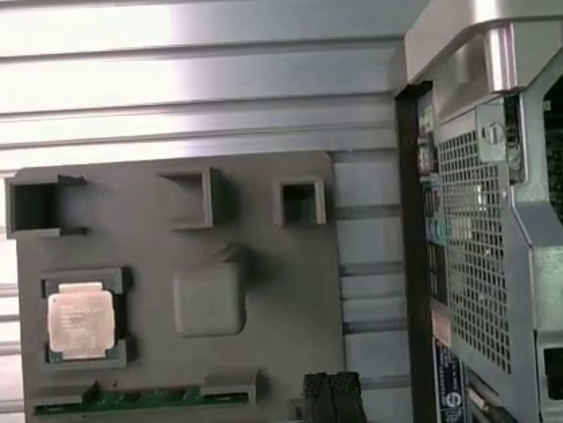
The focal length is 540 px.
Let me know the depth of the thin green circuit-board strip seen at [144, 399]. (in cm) 35.5
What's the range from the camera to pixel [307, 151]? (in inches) 14.5
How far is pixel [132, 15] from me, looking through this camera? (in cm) 37.1
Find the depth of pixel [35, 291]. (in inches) 14.5
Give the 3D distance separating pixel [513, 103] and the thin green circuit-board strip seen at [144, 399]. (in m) 0.286
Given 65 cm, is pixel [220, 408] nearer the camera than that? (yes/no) Yes
